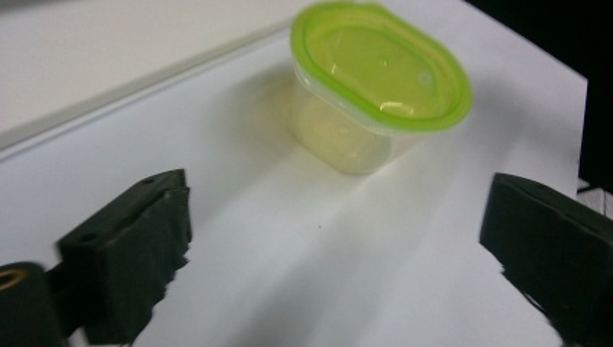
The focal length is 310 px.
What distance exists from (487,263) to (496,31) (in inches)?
14.66

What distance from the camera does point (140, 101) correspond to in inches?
7.25

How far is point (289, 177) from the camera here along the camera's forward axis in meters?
0.185

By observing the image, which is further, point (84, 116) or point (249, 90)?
point (249, 90)

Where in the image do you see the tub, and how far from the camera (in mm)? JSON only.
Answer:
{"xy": [379, 80], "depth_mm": 169}

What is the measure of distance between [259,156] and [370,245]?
8.2cm

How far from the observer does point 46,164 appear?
14.8 centimetres

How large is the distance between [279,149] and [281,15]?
133mm

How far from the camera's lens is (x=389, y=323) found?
0.501ft

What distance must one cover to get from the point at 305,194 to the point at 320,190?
0.010 m

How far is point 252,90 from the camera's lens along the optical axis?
0.218 m

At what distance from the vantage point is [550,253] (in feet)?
0.224

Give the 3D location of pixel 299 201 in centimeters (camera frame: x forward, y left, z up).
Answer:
(17.7, 0.4, -1.6)

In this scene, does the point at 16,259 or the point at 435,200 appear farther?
the point at 435,200

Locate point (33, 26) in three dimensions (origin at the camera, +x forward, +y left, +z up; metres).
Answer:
(0.175, 0.153, 0.083)

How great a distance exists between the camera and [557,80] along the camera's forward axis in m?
0.388

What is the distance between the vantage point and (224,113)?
19.8 centimetres

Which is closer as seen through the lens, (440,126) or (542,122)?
(440,126)
